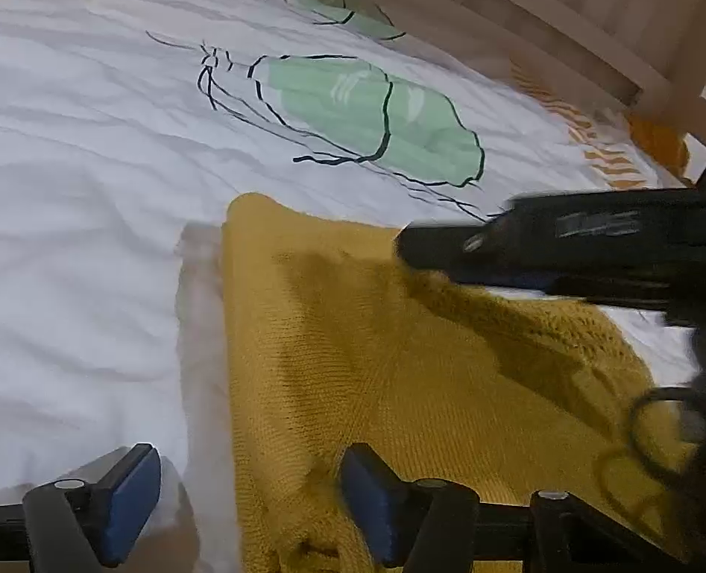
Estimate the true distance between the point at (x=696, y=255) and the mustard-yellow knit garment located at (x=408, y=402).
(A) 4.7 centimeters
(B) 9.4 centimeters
B
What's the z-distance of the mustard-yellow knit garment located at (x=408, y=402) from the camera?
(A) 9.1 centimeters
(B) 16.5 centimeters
B
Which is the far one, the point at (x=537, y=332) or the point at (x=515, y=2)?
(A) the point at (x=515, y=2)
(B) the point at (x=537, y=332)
A
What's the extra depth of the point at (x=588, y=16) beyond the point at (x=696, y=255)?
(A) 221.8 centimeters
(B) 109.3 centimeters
B
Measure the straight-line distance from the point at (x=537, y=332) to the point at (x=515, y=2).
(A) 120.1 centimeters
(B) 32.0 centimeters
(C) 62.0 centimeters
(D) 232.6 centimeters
A
